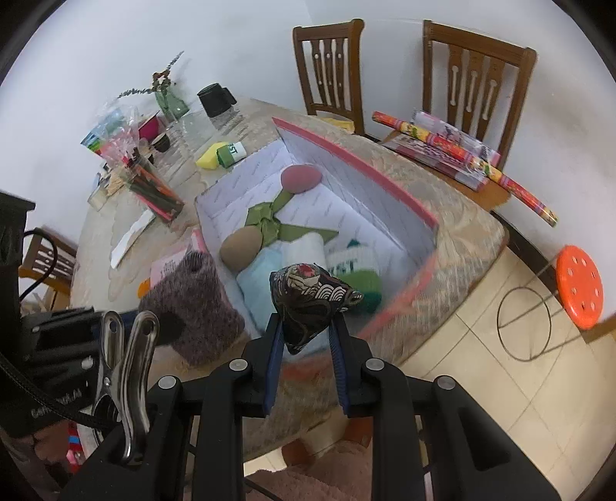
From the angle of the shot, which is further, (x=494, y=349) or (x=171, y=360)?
(x=494, y=349)

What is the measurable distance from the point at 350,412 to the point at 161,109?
4.171ft

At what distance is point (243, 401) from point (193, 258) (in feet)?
0.32

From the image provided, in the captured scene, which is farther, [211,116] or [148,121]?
[148,121]

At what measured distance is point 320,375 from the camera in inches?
7.86

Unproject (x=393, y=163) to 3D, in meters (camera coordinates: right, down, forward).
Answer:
(0.125, -0.139, 0.311)

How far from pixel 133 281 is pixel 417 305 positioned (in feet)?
1.45

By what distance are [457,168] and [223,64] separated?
120.3 cm

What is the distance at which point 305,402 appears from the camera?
7.44 inches

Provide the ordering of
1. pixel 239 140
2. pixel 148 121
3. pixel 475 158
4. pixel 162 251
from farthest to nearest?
pixel 148 121 > pixel 475 158 > pixel 239 140 > pixel 162 251

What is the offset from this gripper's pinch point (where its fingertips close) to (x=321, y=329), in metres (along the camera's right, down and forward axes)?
(0.006, -0.001, -0.014)

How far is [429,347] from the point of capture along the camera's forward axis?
0.81 metres

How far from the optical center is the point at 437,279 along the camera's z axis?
213 mm

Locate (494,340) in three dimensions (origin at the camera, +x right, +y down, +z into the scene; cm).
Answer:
(77.8, 34.0, 71.9)

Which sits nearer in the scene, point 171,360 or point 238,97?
point 171,360

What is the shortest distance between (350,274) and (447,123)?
0.79 metres

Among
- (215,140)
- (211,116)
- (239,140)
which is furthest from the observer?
(211,116)

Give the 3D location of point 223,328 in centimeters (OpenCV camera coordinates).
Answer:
(-5.5, 4.5, 14.3)

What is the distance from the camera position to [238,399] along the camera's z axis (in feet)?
0.21

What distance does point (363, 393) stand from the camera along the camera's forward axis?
69 mm

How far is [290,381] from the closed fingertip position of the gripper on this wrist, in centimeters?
11.0

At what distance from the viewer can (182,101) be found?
832 mm

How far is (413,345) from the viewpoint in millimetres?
190

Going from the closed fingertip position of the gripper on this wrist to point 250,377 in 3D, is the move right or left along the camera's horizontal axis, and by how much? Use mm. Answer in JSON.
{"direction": "left", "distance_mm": 22}

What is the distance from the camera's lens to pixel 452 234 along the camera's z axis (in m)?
0.23

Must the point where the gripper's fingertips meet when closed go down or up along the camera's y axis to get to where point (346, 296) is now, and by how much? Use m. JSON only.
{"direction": "up", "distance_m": 0.018}

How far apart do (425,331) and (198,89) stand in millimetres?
1364
